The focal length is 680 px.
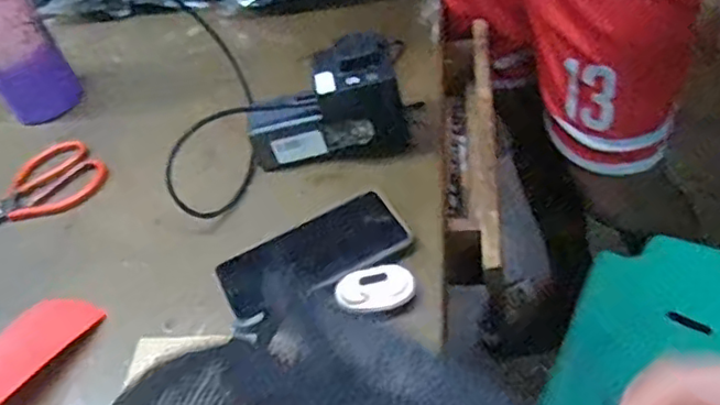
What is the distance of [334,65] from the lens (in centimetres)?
63.4

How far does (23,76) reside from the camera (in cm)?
76.7

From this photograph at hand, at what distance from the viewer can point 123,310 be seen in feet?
2.028

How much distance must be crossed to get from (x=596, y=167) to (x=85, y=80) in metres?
0.670

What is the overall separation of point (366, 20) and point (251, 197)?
325 mm

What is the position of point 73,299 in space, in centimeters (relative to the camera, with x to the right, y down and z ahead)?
(-26.2, 8.9, 62.0)

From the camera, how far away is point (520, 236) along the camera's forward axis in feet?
4.447

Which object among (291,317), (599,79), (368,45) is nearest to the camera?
(291,317)

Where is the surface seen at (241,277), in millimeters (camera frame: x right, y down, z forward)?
(-104, 66, 596)

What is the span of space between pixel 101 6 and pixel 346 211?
53.3 centimetres

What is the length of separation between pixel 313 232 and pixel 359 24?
1.198 feet

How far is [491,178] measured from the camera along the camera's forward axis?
2.201ft

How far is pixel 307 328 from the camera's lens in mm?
553

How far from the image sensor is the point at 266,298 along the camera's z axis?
0.575 metres

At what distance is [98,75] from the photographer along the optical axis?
2.977ft

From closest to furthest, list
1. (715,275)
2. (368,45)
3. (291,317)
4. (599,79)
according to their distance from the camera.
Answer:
(291,317) < (368,45) < (599,79) < (715,275)

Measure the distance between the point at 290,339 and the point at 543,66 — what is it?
1.456 feet

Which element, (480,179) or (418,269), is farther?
(480,179)

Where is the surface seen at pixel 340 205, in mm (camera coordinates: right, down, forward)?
(-18, 3, 645)

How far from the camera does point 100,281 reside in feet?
2.093

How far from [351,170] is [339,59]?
110 millimetres

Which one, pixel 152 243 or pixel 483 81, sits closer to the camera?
pixel 152 243

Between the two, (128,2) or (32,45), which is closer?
(32,45)
